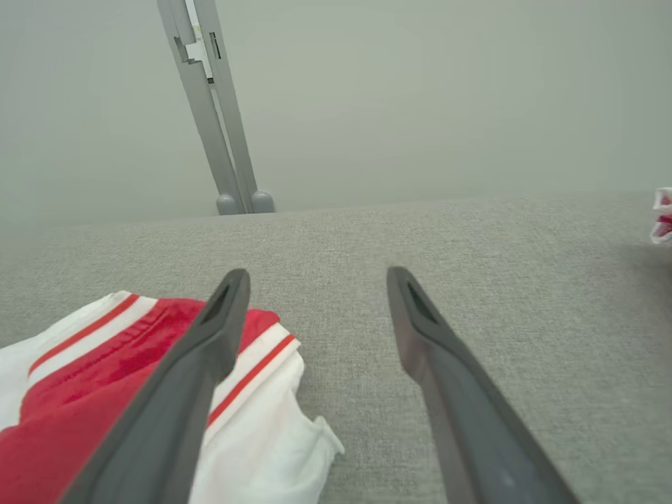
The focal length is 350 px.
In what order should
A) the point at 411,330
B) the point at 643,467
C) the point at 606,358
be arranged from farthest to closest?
the point at 606,358, the point at 643,467, the point at 411,330

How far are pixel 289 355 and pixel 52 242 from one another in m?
0.306

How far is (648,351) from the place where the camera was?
19.4 cm

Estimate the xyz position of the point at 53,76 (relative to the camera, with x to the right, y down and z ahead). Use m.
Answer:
(-0.454, -0.284, 0.503)

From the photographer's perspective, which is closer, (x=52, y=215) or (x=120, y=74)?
(x=120, y=74)

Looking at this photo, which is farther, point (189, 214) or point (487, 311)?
point (189, 214)

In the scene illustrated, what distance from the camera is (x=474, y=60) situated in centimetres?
50.5

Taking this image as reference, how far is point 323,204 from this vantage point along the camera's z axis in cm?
65.2

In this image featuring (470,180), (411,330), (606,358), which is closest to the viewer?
(411,330)

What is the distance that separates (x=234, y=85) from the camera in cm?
52.3

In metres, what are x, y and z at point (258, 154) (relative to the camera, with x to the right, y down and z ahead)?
(-0.135, -0.170, 0.593)

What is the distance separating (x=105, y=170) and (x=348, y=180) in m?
0.455

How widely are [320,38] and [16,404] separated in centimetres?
52.0

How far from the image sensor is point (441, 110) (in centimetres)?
54.9

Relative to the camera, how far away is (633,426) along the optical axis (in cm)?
16.4

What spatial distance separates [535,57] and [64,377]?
0.639 metres

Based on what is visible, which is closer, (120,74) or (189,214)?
(120,74)

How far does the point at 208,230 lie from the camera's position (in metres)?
0.321

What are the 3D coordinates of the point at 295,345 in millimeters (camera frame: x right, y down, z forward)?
(-21, 49, 180)

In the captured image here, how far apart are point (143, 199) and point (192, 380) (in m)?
0.686

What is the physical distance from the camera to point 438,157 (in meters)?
0.596

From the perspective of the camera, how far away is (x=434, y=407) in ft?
0.241

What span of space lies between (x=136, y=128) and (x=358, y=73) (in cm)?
38.0
